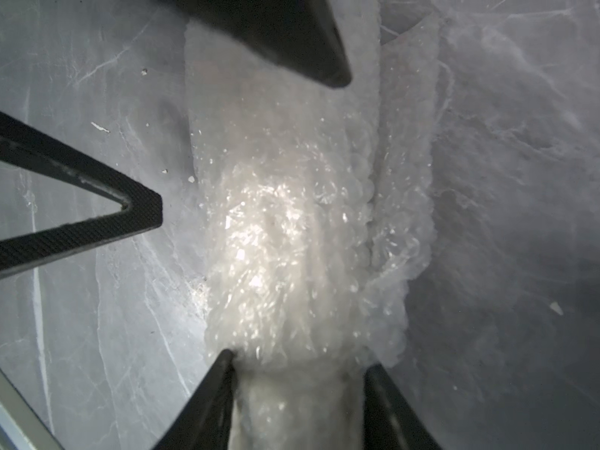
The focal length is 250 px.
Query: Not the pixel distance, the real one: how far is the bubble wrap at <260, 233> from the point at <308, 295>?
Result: 2.5 centimeters.
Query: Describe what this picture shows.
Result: A bundle of clear bubble wrap lies on a grey marbled surface, with black gripper fingers at the bottom and other black parts at the top and left.
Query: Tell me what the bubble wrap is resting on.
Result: The bubble wrap is on a marbled surface.
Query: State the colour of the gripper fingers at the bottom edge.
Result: The gripper fingers are black.
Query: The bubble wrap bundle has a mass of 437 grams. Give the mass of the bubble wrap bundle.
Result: The bubble wrap bundle has a mass of 437 grams.
